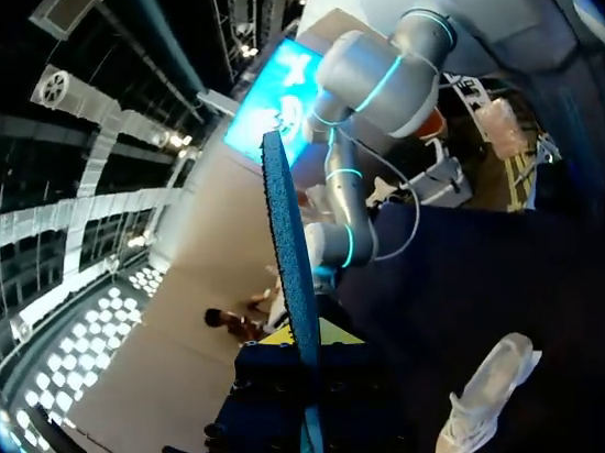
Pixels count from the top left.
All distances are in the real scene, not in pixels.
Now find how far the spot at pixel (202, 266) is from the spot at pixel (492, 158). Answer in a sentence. The distance of the spot at pixel (492, 158) from the spot at pixel (202, 266) is about 304 centimeters.
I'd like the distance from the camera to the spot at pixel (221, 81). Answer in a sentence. The distance between the camera and the spot at pixel (221, 81) comes out to 573 centimeters.
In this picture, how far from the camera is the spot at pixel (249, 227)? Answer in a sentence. The spot at pixel (249, 227) is at a depth of 235 centimeters.
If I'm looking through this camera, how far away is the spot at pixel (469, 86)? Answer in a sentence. The range from the camera to the spot at pixel (469, 86) is 112 centimeters.
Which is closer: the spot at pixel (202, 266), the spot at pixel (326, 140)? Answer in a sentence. In the comparison between the spot at pixel (202, 266) and the spot at pixel (326, 140), the closer to the camera is the spot at pixel (326, 140).
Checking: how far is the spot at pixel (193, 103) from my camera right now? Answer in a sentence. In camera coordinates, the spot at pixel (193, 103) has a depth of 554 centimeters.
